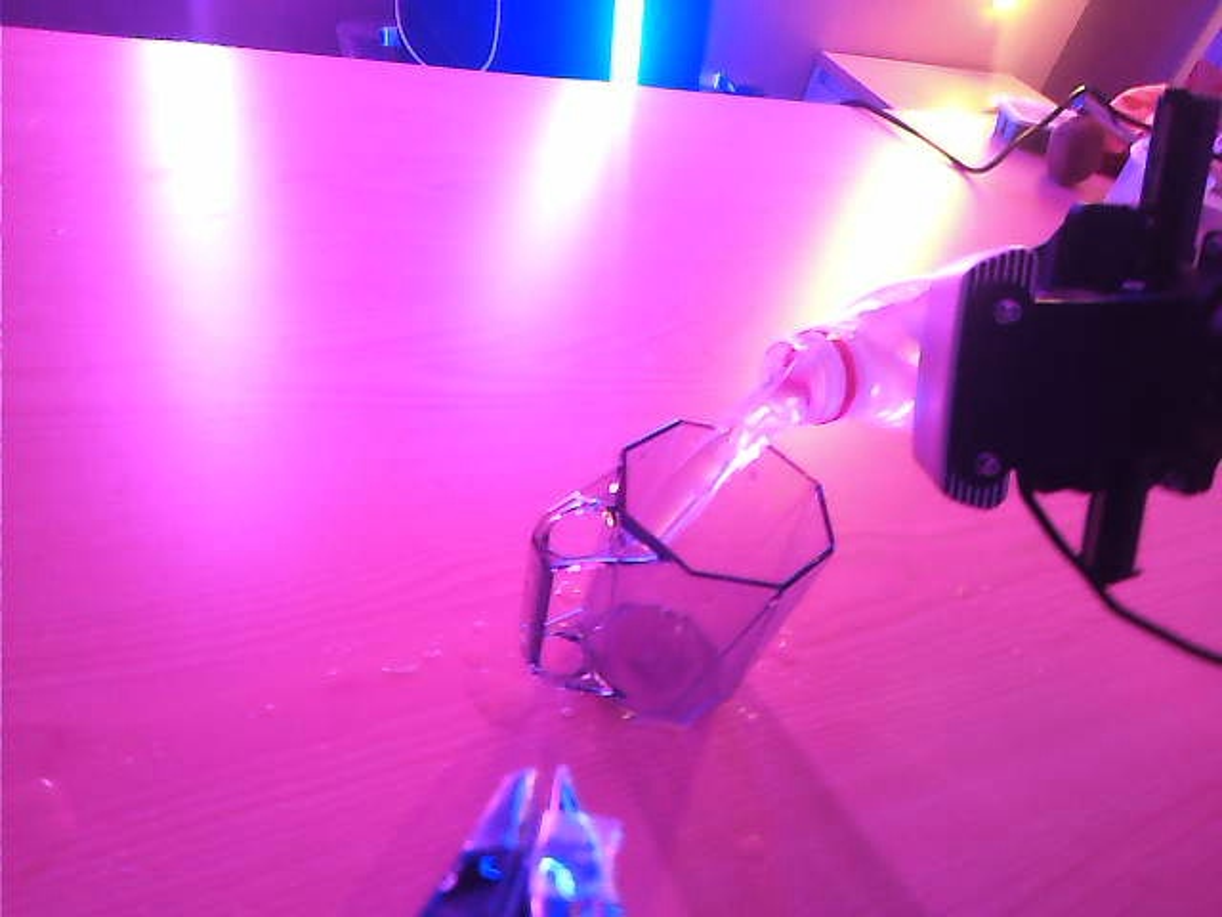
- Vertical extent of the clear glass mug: 10.5 cm
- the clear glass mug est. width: 8.8 cm
